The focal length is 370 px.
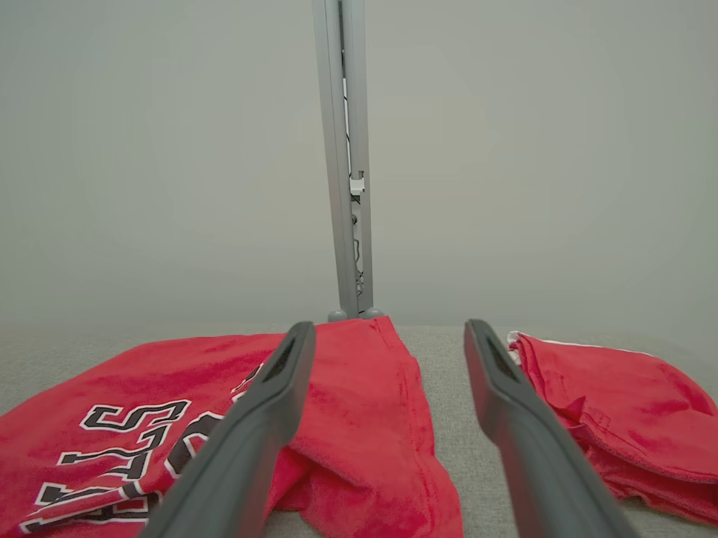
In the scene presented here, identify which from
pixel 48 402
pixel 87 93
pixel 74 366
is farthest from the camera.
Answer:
pixel 87 93

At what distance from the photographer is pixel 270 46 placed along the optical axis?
0.582 metres

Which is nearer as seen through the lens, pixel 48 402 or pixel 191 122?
pixel 48 402

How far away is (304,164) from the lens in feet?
2.087

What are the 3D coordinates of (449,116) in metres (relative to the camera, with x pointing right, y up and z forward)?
(0.140, 0.238, 0.586)

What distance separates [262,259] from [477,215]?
15.68 inches

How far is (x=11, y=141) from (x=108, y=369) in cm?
63.7

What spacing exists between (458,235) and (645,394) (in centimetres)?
43.8

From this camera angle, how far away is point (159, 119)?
641 millimetres

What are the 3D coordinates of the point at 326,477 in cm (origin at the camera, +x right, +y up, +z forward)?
(-1.8, -11.2, 19.3)

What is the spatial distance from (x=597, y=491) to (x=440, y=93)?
0.610m

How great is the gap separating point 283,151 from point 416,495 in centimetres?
57.2

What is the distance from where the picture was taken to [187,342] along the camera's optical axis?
35.1 centimetres

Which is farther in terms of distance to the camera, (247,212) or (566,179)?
(247,212)

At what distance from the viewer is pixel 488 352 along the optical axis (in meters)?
0.089

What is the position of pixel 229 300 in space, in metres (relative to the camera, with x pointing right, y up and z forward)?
(-0.257, -0.063, 0.747)

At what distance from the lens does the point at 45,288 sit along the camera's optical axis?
0.791 m

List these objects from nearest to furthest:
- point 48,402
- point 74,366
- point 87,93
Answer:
point 48,402
point 74,366
point 87,93

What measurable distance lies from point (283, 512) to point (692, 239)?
751 mm

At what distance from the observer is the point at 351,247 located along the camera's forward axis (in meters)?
0.686

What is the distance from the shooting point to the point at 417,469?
0.197m

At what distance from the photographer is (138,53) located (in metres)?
0.608

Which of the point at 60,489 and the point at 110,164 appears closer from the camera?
the point at 60,489
